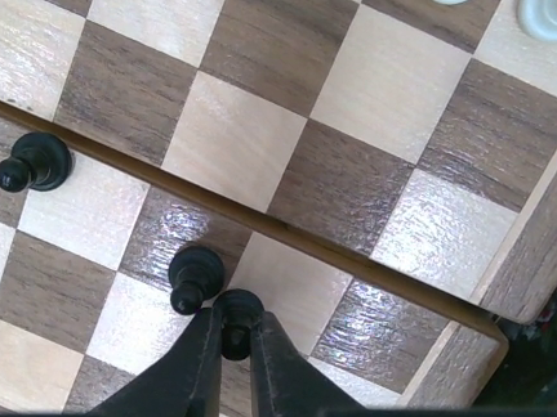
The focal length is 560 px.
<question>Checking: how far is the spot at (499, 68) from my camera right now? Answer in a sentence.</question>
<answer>Seen from the camera, the spot at (499, 68) lies at a depth of 14 centimeters.</answer>
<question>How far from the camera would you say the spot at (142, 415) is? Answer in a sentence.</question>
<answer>The estimated depth of the spot at (142, 415) from the camera is 7 centimeters.</answer>
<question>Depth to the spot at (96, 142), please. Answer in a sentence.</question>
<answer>Seen from the camera, the spot at (96, 142) lies at a depth of 15 centimeters.</answer>
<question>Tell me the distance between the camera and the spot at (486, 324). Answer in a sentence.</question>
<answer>The spot at (486, 324) sits 17 centimeters from the camera.</answer>
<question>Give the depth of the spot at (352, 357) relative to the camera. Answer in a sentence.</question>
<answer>The spot at (352, 357) is at a depth of 16 centimeters.</answer>
